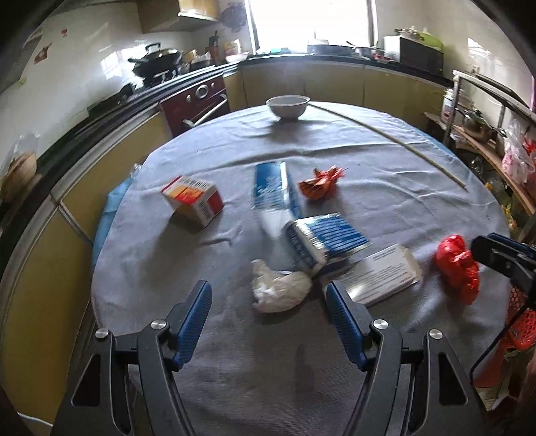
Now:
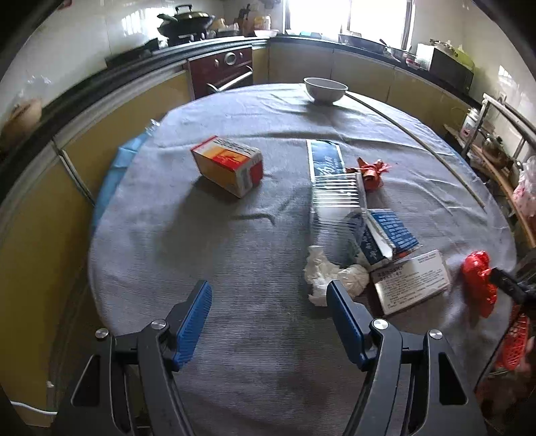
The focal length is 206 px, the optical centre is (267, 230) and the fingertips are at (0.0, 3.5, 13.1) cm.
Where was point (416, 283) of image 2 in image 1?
[371, 281]
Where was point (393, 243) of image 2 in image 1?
[324, 248]
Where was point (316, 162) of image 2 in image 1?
[258, 184]
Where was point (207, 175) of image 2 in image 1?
[179, 210]
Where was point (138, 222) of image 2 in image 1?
[126, 257]
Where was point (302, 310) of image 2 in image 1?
[254, 317]
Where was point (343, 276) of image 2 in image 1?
[275, 284]
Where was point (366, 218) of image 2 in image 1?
[297, 228]
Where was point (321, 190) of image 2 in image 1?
[261, 209]
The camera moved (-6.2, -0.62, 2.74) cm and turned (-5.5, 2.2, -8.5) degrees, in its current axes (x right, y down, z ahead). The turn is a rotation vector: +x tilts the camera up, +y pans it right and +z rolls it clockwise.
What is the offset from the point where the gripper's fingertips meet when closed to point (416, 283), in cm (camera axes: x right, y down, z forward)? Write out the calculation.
In image 1: (371, 281)
Lens distortion: too large to triangulate
Estimated depth ≈ 16.2 cm
Right of the camera ≈ 15.0 cm
Down from the camera ≈ 5.3 cm
Offset = (right, down, depth) - fingertips = (15.0, 5.3, 16.2) - (0.0, 3.5, 13.1) = (15.0, 1.8, 3.1) cm
Would closing now pinch that exact spot? no
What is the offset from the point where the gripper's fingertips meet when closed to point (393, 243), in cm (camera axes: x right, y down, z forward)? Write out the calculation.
In image 1: (324, 248)
Lens distortion: too large to triangulate
Estimated depth ≈ 14.5 cm
Right of the camera ≈ 10.2 cm
Down from the camera ≈ 1.1 cm
Offset = (right, down, depth) - fingertips = (10.2, 1.1, 14.5) - (0.0, 3.5, 13.1) = (10.2, -2.4, 1.4) cm
Would closing now pinch that exact spot? no
